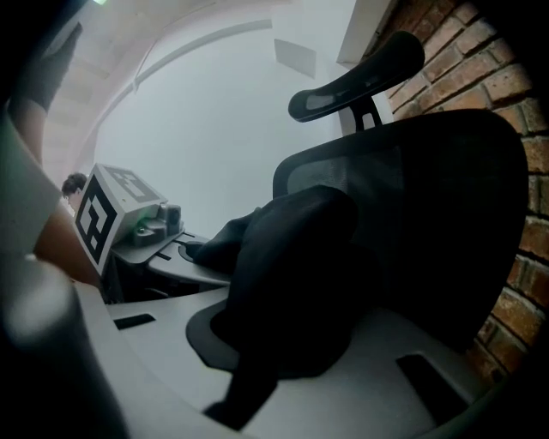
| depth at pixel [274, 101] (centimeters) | 46 |
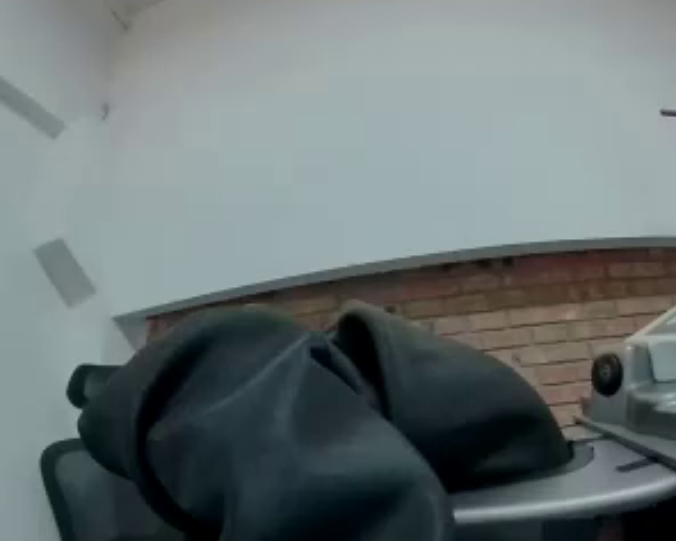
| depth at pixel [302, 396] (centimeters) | 8 |
